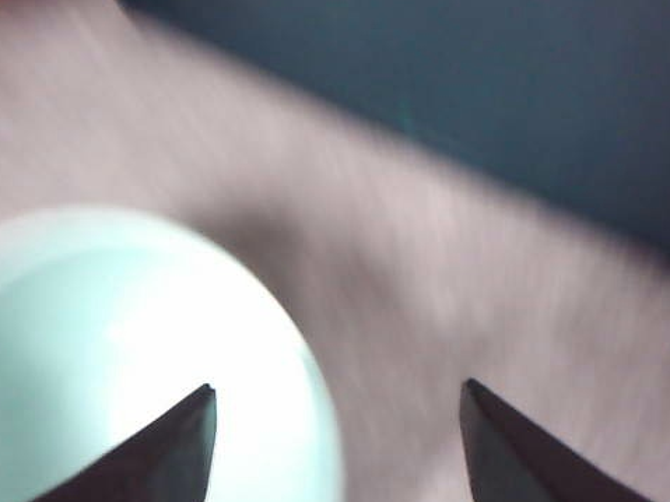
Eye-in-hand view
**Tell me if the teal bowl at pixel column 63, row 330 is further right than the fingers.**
no

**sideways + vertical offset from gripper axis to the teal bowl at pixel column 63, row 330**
3.3 inches to the left / 0.8 inches down

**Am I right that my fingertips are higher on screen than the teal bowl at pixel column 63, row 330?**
no

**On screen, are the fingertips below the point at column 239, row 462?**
no

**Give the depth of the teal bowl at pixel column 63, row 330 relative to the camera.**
7.6 inches

